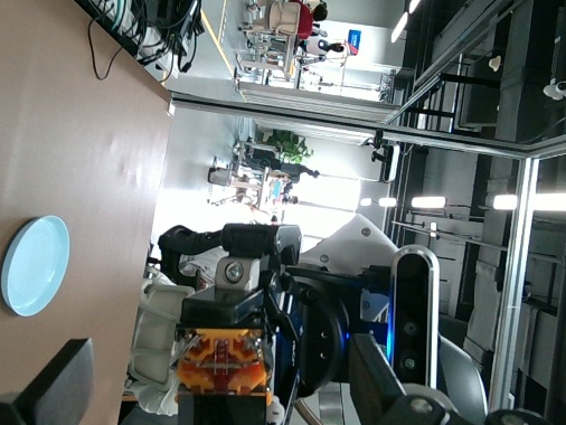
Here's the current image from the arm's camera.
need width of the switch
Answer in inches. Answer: Roughly 1.6 inches.
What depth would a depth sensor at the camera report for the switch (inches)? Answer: Roughly 8.2 inches.
